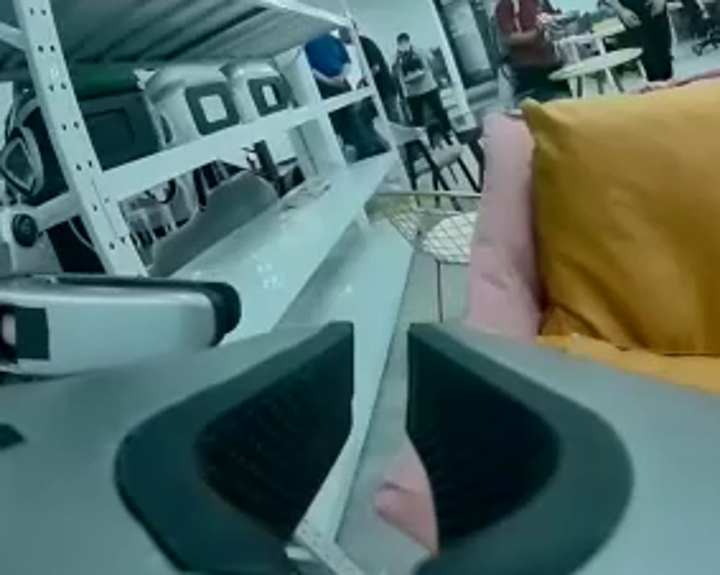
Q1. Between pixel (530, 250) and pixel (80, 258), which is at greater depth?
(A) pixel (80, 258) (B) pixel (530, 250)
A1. A

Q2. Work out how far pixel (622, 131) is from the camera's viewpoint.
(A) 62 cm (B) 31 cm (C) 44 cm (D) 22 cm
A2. C

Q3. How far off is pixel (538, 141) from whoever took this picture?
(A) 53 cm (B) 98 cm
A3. A

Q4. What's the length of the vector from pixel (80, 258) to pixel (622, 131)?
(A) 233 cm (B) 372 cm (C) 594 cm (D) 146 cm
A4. D

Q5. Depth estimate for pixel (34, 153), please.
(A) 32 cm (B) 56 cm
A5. B

